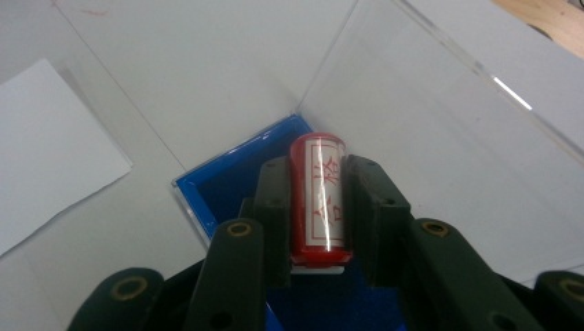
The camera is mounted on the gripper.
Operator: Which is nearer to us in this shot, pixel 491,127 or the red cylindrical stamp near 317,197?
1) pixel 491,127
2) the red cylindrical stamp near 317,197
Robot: 2
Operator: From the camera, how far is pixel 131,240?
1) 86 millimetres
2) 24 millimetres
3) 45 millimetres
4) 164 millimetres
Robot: 4
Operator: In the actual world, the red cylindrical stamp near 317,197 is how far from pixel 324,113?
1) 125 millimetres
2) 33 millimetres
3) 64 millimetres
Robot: 1
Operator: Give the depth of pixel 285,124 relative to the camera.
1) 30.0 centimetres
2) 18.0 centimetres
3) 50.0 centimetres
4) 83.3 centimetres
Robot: 2
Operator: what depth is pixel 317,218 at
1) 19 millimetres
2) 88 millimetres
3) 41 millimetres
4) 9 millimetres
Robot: 2
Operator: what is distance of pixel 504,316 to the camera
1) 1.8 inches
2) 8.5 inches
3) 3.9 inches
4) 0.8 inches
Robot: 1
